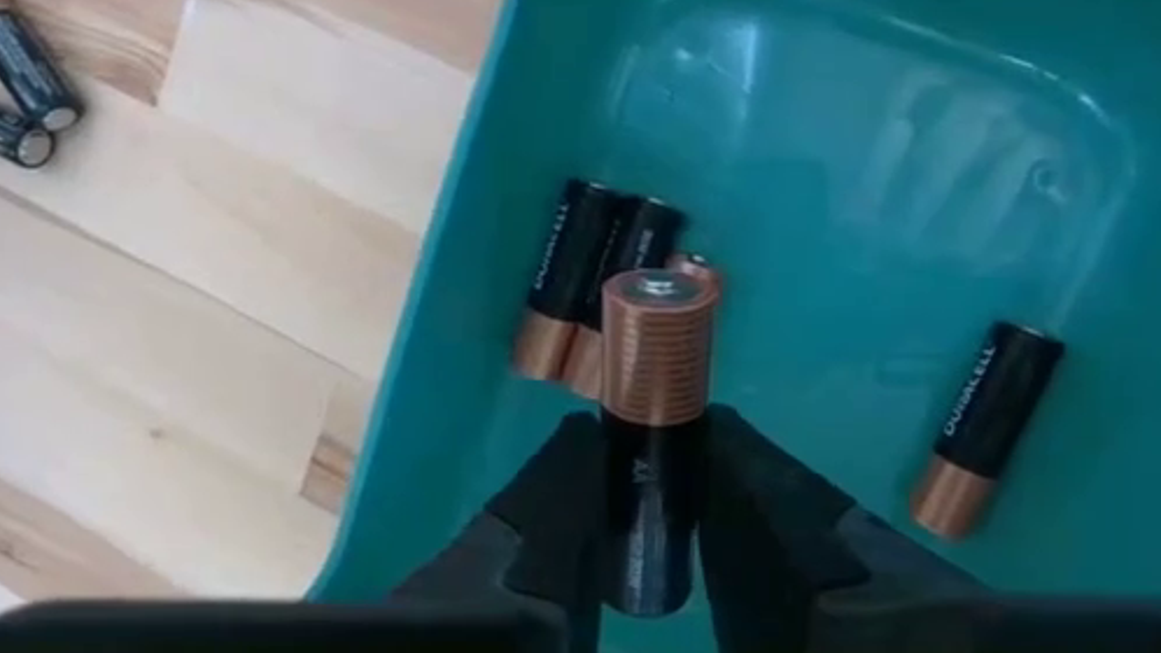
the black-and-silver battery near (1017,357) → the copper-topped battery near (656,299) length: 4.2 in
width (the copper-topped battery near (656,299)): 0.5 in
larger item between the copper-topped battery near (656,299) and the black-and-silver battery near (1017,357): The black-and-silver battery
the copper-topped battery near (656,299) distance to camera: 3.7 in
viewer distance to the black-and-silver battery near (1017,357): 6.2 in
